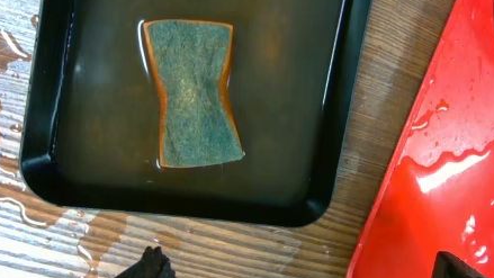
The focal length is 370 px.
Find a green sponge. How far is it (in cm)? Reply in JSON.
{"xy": [187, 44], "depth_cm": 22.3}
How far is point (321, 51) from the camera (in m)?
0.273
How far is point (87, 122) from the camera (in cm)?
23.2
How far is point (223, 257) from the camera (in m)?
0.278
